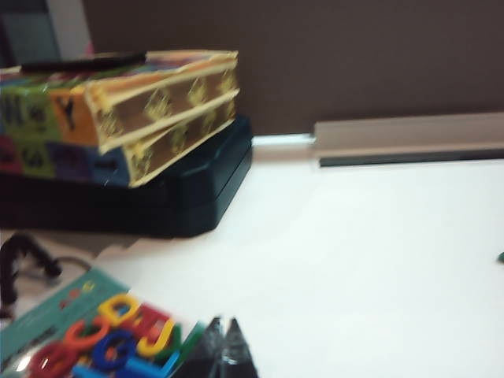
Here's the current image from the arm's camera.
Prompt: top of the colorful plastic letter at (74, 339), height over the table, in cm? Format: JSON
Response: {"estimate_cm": 3.9}

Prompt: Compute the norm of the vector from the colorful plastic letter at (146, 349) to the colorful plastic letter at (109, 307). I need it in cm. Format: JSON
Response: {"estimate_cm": 6.2}

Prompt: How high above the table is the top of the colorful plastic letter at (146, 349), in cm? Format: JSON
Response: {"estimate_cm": 3.9}

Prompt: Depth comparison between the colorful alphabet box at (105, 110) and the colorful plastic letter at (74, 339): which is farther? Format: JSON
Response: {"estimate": "colorful alphabet box"}

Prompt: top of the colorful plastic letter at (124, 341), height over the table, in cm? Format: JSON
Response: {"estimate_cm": 3.9}

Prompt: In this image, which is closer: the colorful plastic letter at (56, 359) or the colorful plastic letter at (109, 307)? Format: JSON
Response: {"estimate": "colorful plastic letter at (56, 359)"}

